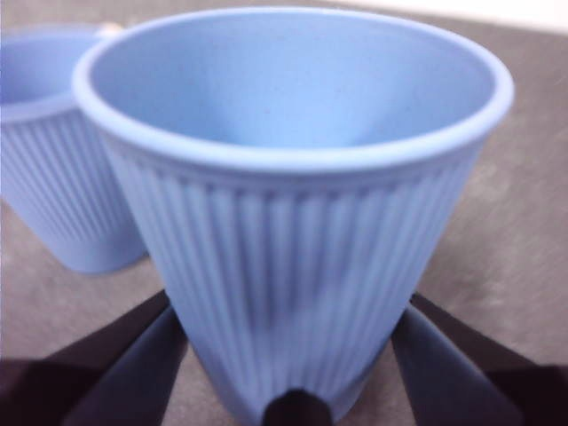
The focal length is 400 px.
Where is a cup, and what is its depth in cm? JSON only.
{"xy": [334, 164], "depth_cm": 4.8}
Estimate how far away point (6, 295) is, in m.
0.206
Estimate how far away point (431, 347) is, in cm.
9.8
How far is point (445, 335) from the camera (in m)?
0.095
